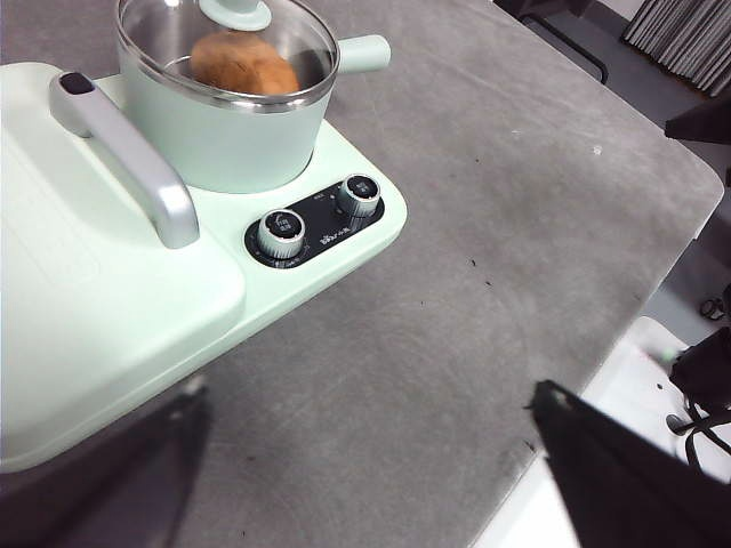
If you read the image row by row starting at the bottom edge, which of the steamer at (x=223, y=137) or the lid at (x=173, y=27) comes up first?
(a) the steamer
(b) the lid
(a)

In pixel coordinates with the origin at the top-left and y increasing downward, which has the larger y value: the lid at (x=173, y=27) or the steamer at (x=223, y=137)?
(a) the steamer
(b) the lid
(a)

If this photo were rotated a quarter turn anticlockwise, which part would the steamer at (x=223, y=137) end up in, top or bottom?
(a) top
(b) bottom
(b)

